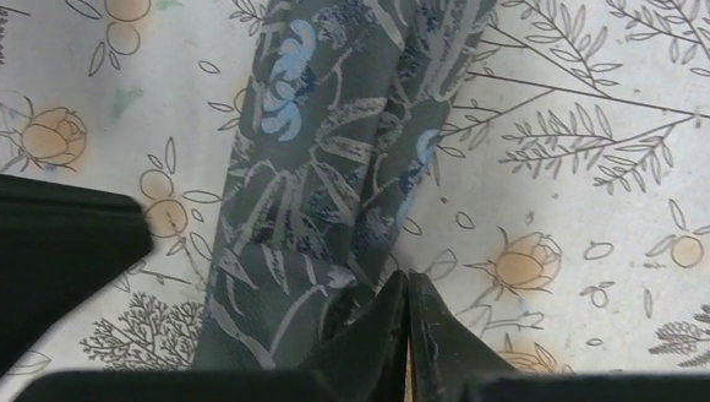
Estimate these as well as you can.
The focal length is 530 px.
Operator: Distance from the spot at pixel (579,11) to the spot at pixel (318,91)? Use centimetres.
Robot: 7.4 cm.
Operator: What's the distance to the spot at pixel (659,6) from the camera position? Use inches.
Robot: 5.4 in.
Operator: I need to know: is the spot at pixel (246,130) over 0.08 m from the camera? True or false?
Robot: True.
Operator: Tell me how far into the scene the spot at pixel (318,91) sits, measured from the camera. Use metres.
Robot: 0.137 m.
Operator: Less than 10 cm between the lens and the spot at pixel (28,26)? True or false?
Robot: False.
